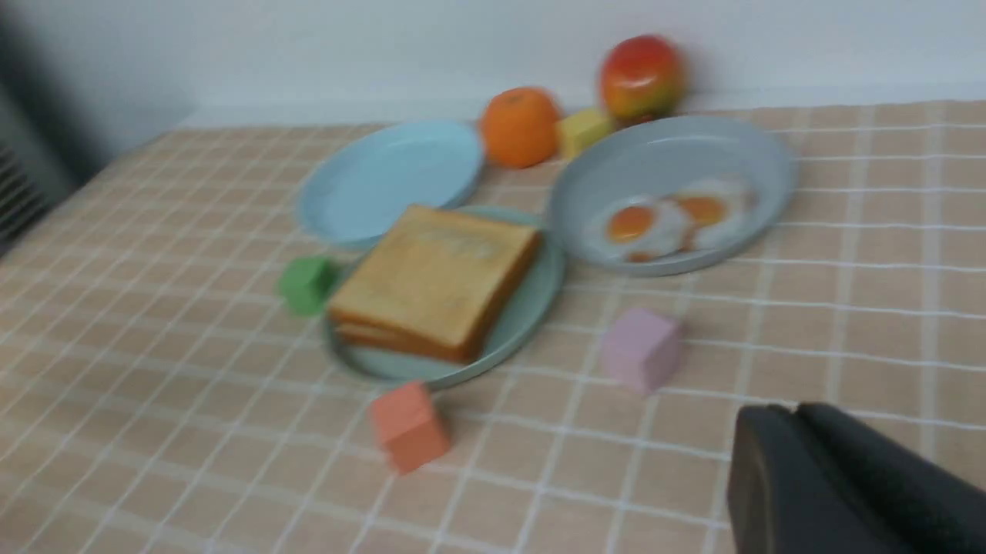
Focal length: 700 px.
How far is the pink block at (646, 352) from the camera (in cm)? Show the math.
Physical size ≈ 4.9 cm
Edge pixels: (604, 336), (678, 364)
Apparent size = √((678 - 604)² + (364 - 336)²) = 79 px
Distance = focal length × physical size / apparent size = 700 × 4.9 / 79 = 43.4 cm
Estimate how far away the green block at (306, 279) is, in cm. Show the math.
Physical size ≈ 4.9 cm
Edge pixels: (293, 312), (316, 257)
Apparent size = √((316 - 293)² + (312 - 257)²) = 60 px
Distance = focal length × physical size / apparent size = 700 × 4.9 / 60 = 57.2 cm
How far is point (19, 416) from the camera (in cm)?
58.2
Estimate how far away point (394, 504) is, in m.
0.419
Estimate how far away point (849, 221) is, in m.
0.484
